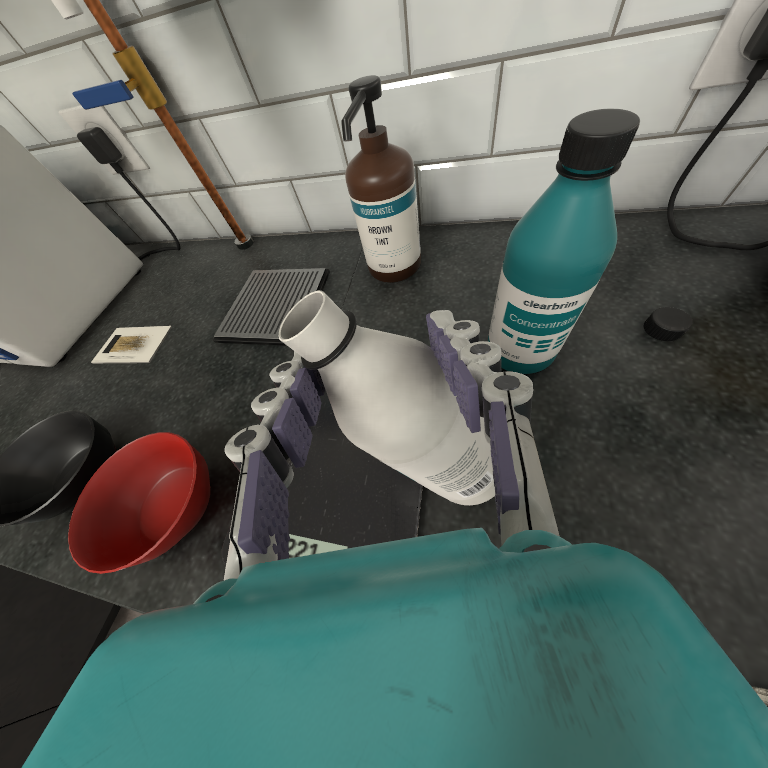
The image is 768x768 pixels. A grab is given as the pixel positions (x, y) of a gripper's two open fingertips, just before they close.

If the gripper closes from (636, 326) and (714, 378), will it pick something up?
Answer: No

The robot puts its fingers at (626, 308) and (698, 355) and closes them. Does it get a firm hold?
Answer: Yes

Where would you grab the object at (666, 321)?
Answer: [[635, 314], [694, 341]]

